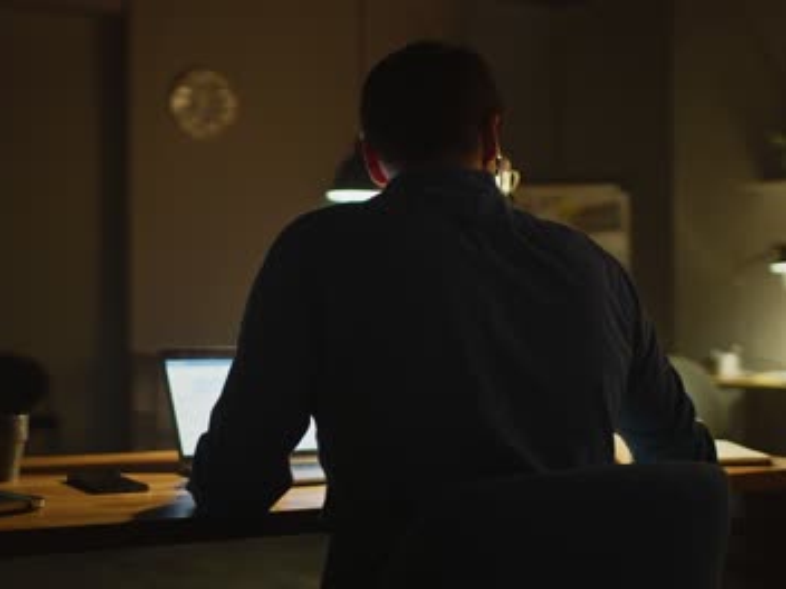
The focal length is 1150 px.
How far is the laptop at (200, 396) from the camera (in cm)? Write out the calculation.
Endpoints: (173, 424), (315, 425)
Real size ≈ 29.3 cm
Apparent size = √((315 − 173)² + (425 − 424)²) = 142 px
Distance = focal length × real size ÷ apparent size = 1150 × 29.3 ÷ 142 = 237.3 cm
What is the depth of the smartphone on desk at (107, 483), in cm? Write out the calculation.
Endpoints: (65, 483), (146, 483)
Real size ≈ 14.7 cm
Apparent size = 146 − 65 = 81 px
Distance = focal length × real size ÷ apparent size = 1150 × 14.7 ÷ 81 = 208.7 cm
